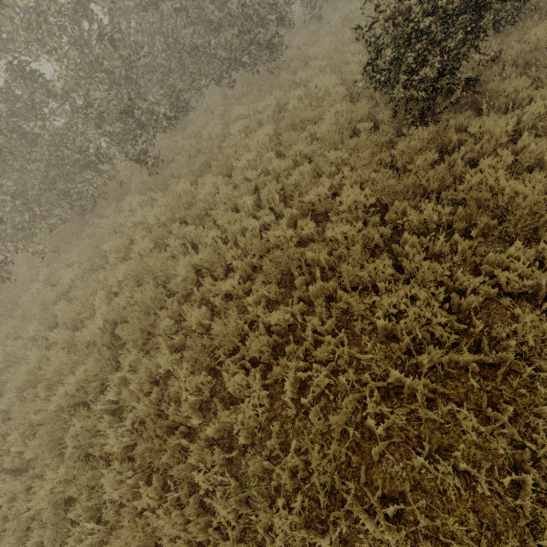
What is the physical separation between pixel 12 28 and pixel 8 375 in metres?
8.00

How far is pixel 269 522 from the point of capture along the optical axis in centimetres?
309

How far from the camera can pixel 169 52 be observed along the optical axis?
870 cm

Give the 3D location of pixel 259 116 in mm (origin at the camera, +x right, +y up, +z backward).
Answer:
(-486, 5403, -9422)

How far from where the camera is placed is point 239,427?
3.76 m

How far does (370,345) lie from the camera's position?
397cm

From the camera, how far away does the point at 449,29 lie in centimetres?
488

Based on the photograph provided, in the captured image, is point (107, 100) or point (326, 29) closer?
point (107, 100)

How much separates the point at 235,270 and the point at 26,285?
7.92m

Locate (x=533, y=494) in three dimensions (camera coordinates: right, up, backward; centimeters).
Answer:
(243, -206, -255)

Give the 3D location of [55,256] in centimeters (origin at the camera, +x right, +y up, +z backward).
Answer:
(-758, 58, -953)

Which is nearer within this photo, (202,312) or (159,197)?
(202,312)

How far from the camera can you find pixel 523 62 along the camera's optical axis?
577 cm

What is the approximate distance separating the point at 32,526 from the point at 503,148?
32.9 feet

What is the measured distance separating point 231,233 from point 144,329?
9.22 ft

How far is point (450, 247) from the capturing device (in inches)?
178

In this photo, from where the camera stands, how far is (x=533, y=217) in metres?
3.81

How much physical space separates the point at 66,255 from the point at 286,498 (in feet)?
31.5

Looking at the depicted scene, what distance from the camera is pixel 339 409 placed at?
3.56m

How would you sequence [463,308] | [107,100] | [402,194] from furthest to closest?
[107,100] > [402,194] > [463,308]

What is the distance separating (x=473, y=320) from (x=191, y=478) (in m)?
4.46

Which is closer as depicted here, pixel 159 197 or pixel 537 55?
pixel 537 55

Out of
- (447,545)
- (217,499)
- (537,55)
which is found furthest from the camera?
(537,55)
